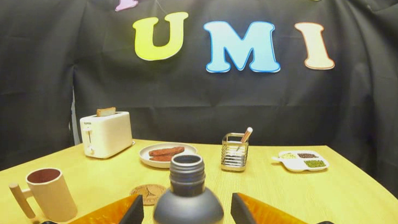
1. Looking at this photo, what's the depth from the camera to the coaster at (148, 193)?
35.0 cm
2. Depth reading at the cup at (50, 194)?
18.8 cm
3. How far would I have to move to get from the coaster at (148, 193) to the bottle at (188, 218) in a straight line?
29.5 cm
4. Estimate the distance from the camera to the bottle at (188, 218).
10.4 cm
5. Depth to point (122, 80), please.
93.9 cm
